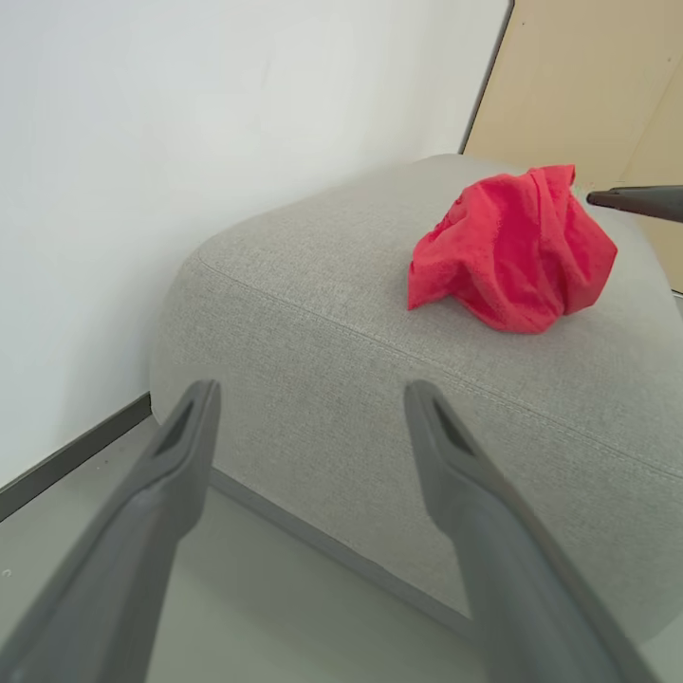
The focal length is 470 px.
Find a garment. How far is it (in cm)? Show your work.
Position in the image: (512, 250)
Edges: (409, 310), (588, 215)
Size in the image = sqrt((588 - 409)^2 + (310 - 215)^2) = 203 px
True size ≈ 15.6 cm
Distance = focal length * true size / size in the image = 470 * 15.6 / 203 = 36.1 cm
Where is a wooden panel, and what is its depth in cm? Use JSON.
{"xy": [616, 76], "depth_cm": 157.0}
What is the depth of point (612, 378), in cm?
37.4
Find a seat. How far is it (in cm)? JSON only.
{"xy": [378, 378], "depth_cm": 38.3}
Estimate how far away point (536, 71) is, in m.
1.672
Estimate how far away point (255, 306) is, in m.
0.413
